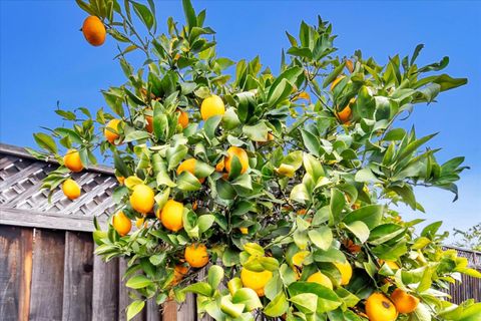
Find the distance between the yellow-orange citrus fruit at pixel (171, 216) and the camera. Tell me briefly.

It's 4.8 ft away.

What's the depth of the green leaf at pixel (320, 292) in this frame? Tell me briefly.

That's 4.2 ft.

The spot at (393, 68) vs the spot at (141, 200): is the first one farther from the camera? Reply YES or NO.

YES.

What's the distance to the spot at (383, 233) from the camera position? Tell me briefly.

The spot at (383, 233) sits about 4.6 ft away.

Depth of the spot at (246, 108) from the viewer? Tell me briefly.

Approximately 4.7 ft.

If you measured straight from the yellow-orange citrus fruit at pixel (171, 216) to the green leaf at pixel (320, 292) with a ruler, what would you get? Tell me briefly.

Estimated: 1.3 ft.

